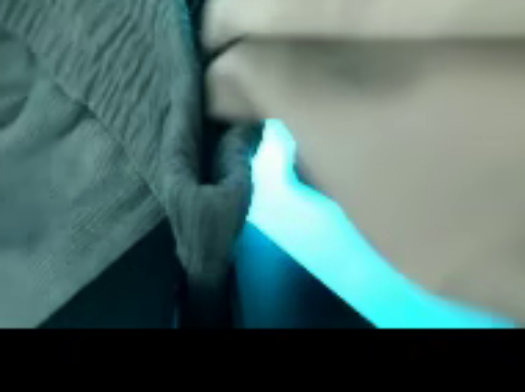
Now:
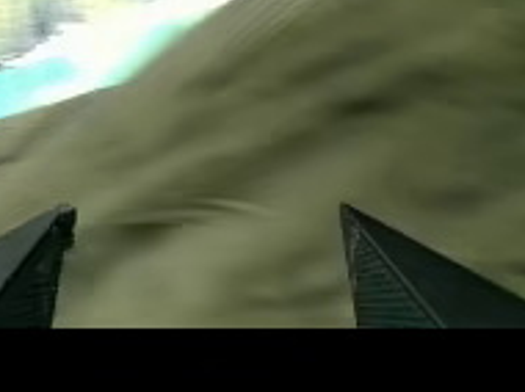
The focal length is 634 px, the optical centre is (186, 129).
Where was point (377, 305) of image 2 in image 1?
on the gripper
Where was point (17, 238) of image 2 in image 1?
on the gripper
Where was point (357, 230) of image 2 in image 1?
on the gripper
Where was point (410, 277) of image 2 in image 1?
on the gripper
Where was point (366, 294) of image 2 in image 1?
on the gripper
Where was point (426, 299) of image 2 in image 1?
on the gripper
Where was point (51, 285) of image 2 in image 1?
on the gripper
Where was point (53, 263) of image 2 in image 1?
on the gripper
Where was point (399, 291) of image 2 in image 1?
on the gripper
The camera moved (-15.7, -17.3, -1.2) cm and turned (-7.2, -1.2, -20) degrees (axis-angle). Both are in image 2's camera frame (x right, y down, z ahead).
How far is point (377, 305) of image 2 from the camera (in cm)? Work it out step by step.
Match in image 1: it moves with the camera, so can't triangulate
Estimated depth ≈ 14.2 cm
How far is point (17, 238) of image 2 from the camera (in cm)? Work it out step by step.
Match in image 1: it moves with the camera, so can't triangulate
Estimated depth ≈ 13.9 cm
